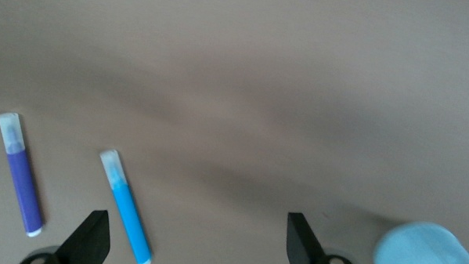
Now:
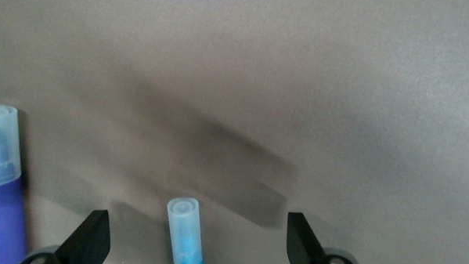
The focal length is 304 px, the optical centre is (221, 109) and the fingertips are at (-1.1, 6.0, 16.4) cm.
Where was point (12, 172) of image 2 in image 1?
[20, 146]
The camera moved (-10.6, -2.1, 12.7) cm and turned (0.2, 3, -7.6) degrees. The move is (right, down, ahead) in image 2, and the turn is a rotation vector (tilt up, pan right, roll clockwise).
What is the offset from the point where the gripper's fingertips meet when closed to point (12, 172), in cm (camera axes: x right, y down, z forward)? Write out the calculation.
In image 1: (20, 146)
Lens distortion: small
Without the rotation = (20, 146) rotated by (-0.2, -3, 7.6) degrees = (-7, 119)
Parallax in y = 119 − 172 = -53 px
Pixels from centre = 119 − 109 = 10 px
Depth = (focal length × move down − pixels from centre × move ahead) / parallax = (304 × (-2.1) − 10 × 12.7) / (-53) = (-638.4 − 127) / (-53) = -765.4 / (-53) = 14.4 cm
Right of the camera ≈ -10.1 cm
Down from the camera ≈ 3.0 cm
From the fingertips = (right, down, depth) − fingertips = (-10.1, 3.0, 14.4) − (-1.1, 6.0, 16.4) = (-9.0, -3.0, -2.0) cm
Between the fingers? no
